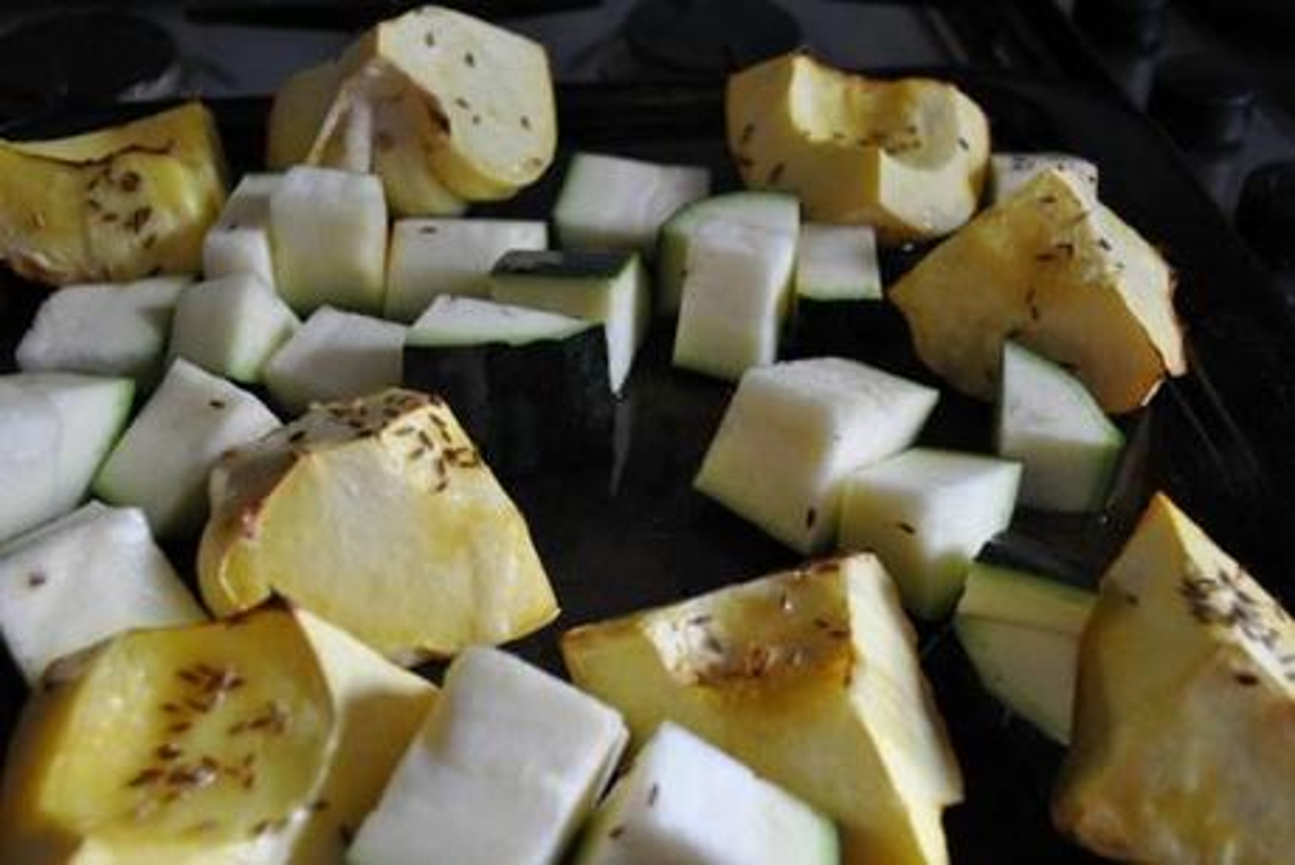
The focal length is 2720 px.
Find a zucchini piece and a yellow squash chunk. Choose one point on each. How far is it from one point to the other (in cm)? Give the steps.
Zucchini piece: pixel (806, 443), depth ≈ 44.0 cm
Yellow squash chunk: pixel (375, 531), depth ≈ 41.5 cm
Gap in the image plane ≈ 6.9 cm
Depth gap = 44.0 - 41.5 = 2.5 cm
Distance = √(gap in the image plane² + depth gap²) = √(6.9² + 2.5²) = 7.3 cm
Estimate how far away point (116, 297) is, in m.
0.472
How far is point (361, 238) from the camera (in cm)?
47.8
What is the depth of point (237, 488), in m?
0.421
